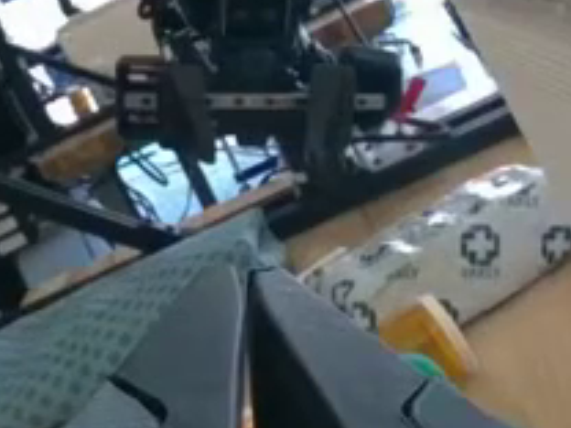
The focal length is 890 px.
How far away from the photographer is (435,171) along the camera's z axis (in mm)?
785

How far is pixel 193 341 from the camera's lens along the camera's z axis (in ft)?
0.272

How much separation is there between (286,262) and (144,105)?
21.5cm

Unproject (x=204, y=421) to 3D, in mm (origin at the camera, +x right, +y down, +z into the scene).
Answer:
(-6, 16, 68)

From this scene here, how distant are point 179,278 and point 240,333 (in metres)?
0.590

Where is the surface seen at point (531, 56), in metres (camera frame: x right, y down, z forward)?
(0.071, -0.047, 0.272)

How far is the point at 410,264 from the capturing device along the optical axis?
0.528 m

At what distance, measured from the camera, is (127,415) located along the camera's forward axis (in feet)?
0.223

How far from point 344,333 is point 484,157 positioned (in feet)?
2.275

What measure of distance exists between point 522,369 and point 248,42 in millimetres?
265

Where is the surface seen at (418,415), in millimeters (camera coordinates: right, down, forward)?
(10, 15, 71)

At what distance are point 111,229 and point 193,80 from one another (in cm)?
25.5

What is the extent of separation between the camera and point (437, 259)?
0.529 meters

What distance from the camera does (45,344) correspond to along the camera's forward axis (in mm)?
689

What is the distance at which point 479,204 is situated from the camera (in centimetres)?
54.5

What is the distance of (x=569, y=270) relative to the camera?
0.527 m

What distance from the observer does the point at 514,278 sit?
536 mm
